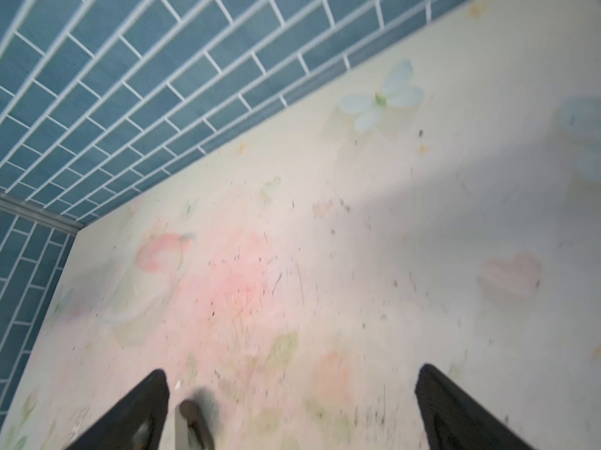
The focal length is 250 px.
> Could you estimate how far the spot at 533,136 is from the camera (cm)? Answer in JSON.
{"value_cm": 24.5}
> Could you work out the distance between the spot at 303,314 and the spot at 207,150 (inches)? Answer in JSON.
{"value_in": 17.7}
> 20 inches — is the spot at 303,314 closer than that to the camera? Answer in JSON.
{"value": true}
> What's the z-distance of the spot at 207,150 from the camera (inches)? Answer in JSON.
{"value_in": 22.9}
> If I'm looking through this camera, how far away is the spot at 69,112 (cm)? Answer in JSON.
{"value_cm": 48.1}
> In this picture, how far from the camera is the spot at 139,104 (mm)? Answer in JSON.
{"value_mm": 480}
